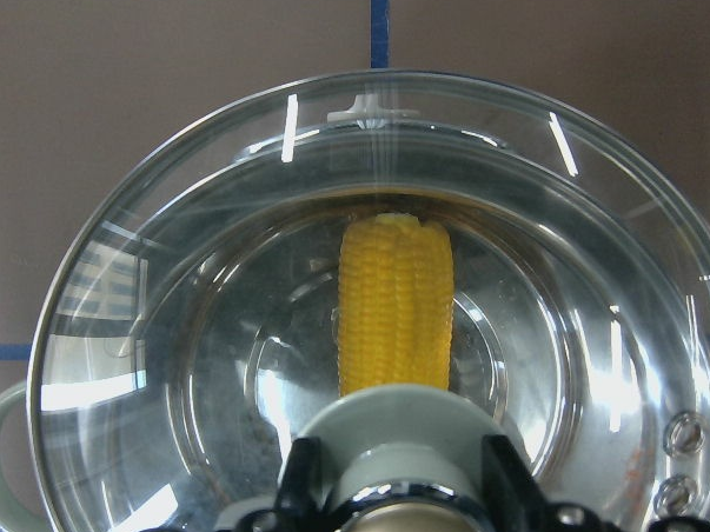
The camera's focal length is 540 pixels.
Q1. how far away is pixel x=412, y=75 from the camera in this shot
Measure in centimeters. Answer in JSON.
A1. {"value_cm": 17.3}

Q2. Estimate how far pixel x=412, y=75 lies from pixel x=313, y=380 in the physical scene. Measure in centimeters. Answer in JSON.
A2. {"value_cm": 17.4}

Q3. How much distance separates the camera from pixel x=411, y=487 in centimeters? Answer in JSON.
A3. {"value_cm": 13.0}

Q4. In this image, is pixel x=313, y=380 over 50 cm away from the camera? Answer in JSON.
A4. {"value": false}

Q5. Could you estimate how far pixel x=558, y=31 is from the camera in centimeters? Answer in JSON.
A5. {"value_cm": 29.9}

Q6. Please compute the straight-line distance between pixel x=121, y=175 and pixel x=674, y=238. Measure in centimeters. Answer in JSON.
A6. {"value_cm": 27.8}

Q7. Give me the range from the camera to pixel x=53, y=194. Measure in centimeters. Answer in JSON.
A7. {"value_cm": 31.5}

